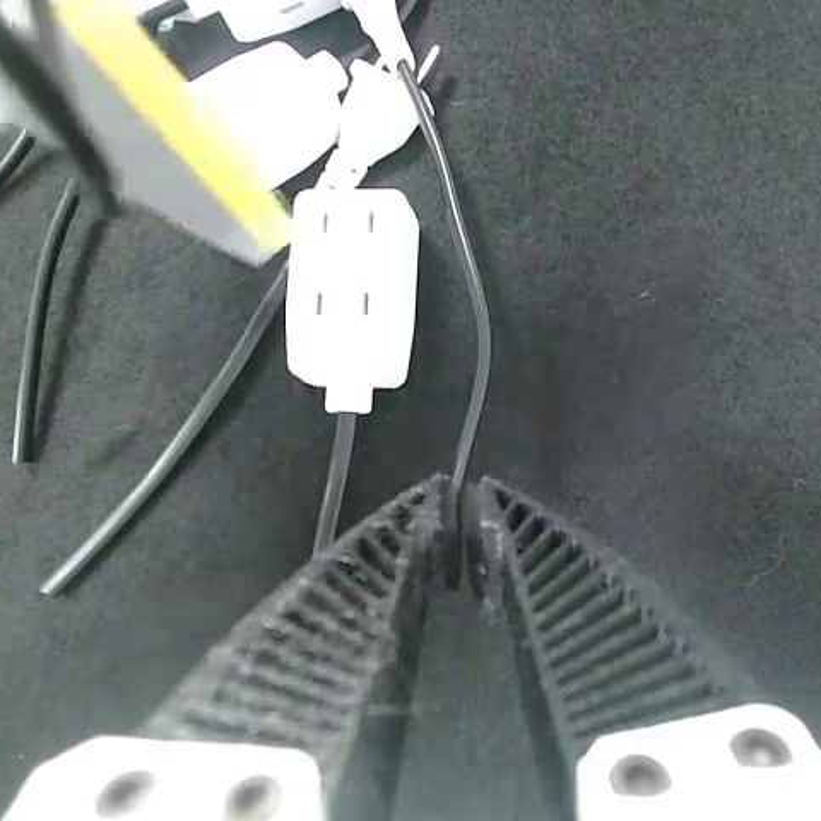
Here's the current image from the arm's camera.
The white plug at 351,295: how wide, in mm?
31
